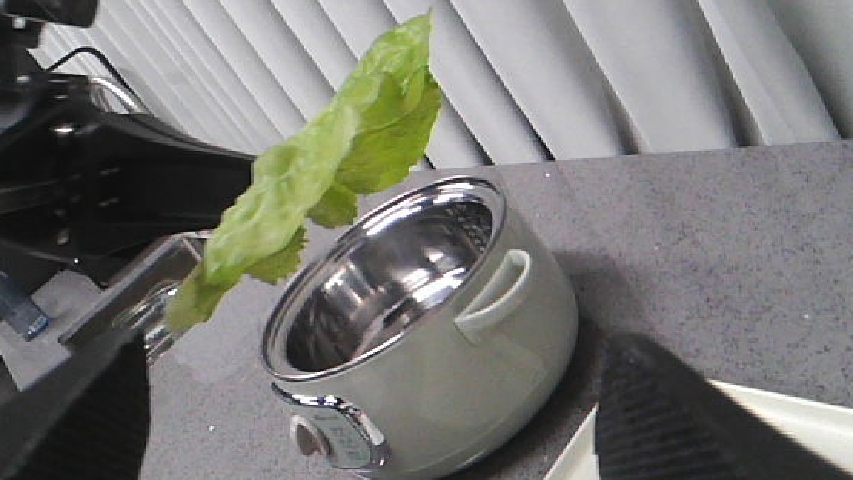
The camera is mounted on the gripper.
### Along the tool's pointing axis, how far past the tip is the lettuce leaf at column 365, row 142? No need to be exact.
153 mm

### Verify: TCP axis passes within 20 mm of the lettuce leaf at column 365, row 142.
Yep

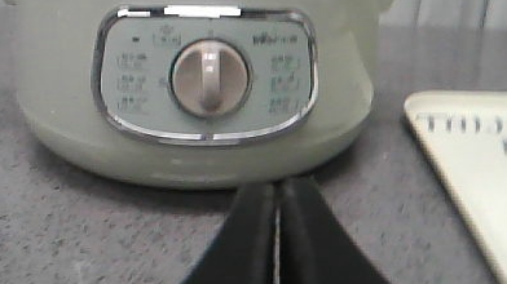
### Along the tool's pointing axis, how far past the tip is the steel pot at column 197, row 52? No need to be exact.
203 mm

